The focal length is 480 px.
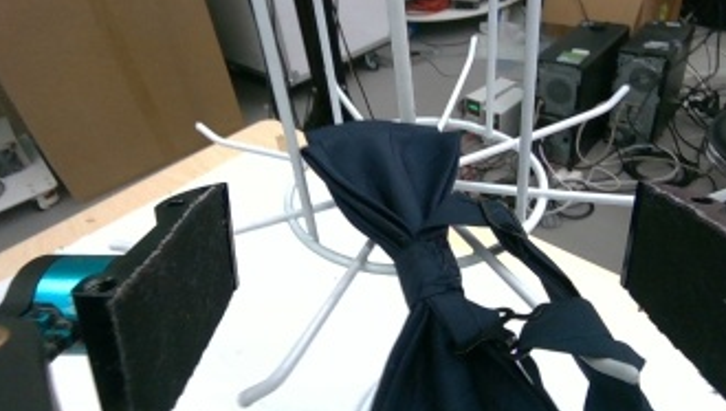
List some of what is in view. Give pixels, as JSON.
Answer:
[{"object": "navy bow tie", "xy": [441, 289]}]

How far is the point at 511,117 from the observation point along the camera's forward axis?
5.363 feet

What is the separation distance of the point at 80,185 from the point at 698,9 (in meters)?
2.89

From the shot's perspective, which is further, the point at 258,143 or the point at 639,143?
the point at 639,143

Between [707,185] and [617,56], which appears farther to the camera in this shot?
[617,56]

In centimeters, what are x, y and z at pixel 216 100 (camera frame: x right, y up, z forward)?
(-63.0, 45.8, 207.1)

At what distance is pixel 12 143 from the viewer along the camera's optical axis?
6.487 feet

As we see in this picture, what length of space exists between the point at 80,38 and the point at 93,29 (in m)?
0.05

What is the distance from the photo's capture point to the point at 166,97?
192.9cm

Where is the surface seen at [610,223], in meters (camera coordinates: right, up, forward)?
(0.721, -0.051, 1.367)

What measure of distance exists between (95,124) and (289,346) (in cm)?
177.1

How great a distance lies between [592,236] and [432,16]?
1.75m

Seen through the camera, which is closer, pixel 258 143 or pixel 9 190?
pixel 258 143

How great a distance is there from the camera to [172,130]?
2001 mm

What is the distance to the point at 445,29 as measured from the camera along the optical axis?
9.274 ft

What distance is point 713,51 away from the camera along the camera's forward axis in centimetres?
207.8

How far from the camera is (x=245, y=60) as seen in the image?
2357 millimetres

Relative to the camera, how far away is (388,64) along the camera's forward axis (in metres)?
2.58
